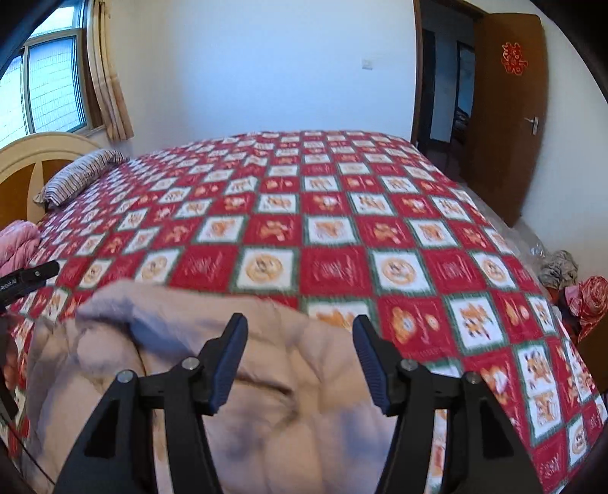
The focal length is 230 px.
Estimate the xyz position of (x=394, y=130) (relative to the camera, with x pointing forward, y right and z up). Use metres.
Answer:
(1.663, 0.846, 1.116)

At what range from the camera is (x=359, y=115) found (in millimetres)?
1575

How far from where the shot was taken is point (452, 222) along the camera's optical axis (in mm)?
423

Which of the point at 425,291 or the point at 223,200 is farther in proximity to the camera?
the point at 223,200

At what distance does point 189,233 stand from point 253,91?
154.6cm

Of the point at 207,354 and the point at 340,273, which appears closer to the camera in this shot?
the point at 207,354

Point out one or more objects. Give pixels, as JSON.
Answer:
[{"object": "floor", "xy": [497, 222]}, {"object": "open brown door", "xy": [509, 113]}]

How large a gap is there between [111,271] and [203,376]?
42.6 cm

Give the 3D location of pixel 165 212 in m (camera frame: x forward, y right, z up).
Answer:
(0.493, -0.317, 0.115)

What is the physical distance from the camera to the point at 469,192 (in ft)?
6.811

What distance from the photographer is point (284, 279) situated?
1.061ft

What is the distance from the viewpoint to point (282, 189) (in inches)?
20.97

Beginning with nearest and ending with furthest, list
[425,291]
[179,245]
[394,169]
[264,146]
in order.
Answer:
[425,291]
[179,245]
[394,169]
[264,146]

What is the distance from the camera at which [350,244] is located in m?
0.376

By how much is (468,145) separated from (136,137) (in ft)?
14.221

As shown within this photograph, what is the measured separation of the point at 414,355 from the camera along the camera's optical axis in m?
0.227

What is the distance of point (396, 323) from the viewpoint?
0.863 ft

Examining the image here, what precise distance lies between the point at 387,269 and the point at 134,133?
2.087 m
